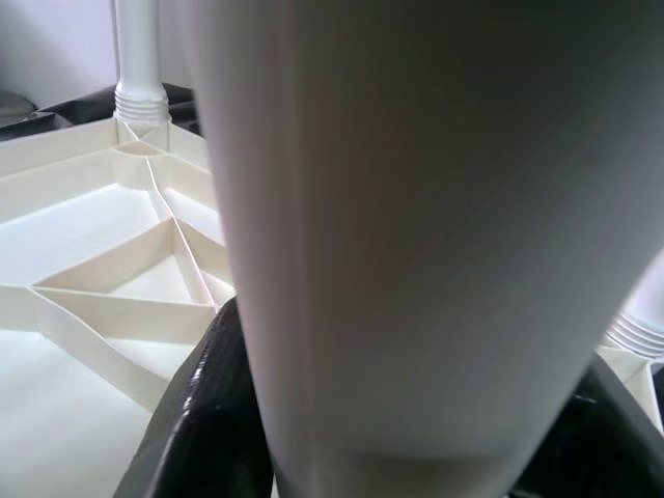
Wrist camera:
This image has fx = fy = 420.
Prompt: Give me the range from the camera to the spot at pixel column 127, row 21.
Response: approx. 36.2cm

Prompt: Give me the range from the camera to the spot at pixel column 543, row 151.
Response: approx. 4.2cm

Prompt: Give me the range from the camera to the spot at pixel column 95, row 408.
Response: approx. 20.2cm

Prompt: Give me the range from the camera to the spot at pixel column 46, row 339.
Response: approx. 22.6cm

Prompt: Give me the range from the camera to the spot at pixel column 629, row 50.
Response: approx. 3.9cm

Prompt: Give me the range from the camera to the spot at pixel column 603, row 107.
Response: approx. 4.1cm

